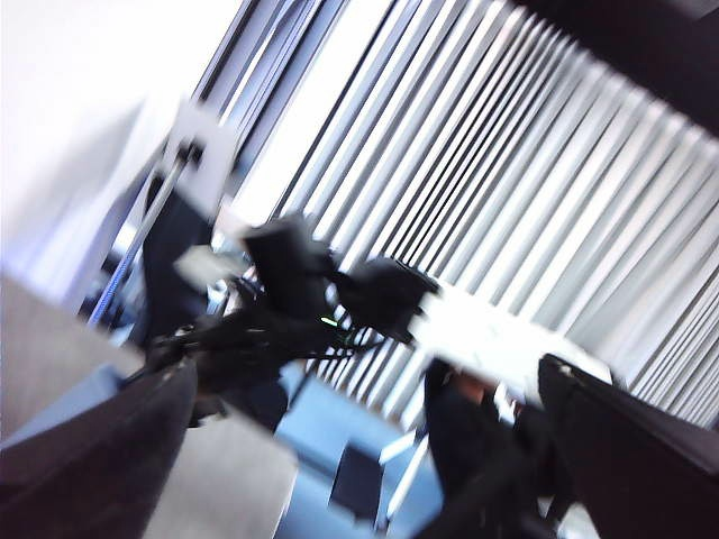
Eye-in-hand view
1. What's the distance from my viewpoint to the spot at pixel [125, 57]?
1.128 meters or so.
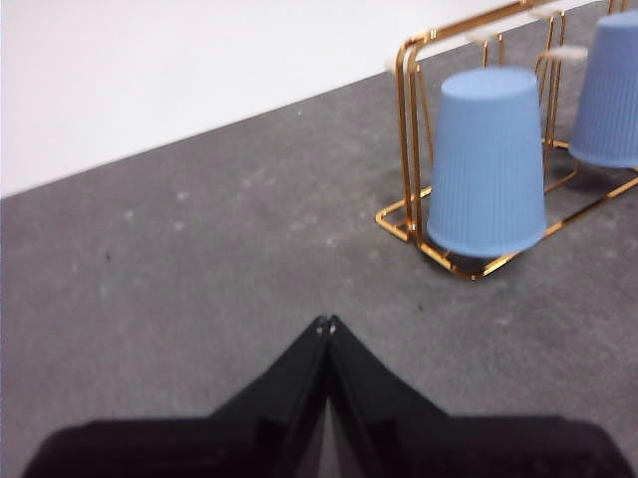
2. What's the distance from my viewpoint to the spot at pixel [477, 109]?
0.260 meters or so.
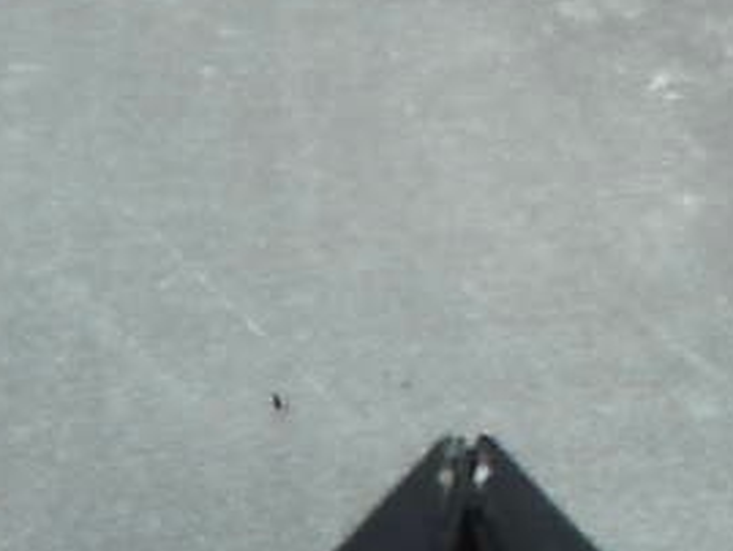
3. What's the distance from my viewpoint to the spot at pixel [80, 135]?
0.339 meters or so.
